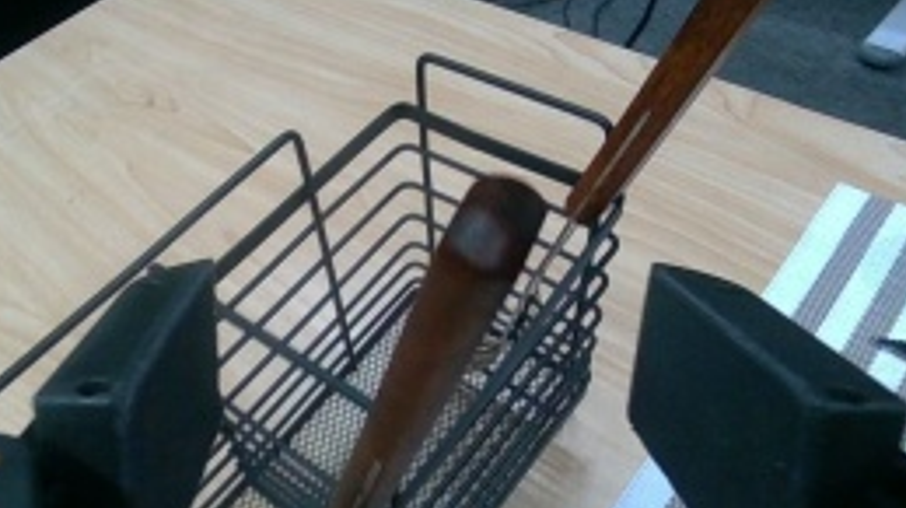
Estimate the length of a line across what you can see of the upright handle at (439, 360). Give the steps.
True size: about 1.0 cm
Opposite edges: (398, 340), (464, 373)
Size in pixels = sqrt((464 - 398)^2 + (373 - 340)^2) = 74 px
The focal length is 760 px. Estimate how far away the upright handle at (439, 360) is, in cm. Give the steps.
Distance from the camera = focal length * true size / size in pixels = 760 * 1.0 / 74 = 10.3 cm
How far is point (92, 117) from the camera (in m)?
0.487
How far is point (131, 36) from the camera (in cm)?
54.3
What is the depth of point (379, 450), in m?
0.127
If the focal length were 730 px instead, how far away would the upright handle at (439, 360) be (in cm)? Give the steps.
Distance from the camera = focal length * true size / size in pixels = 730 * 1.0 / 74 = 9.9 cm
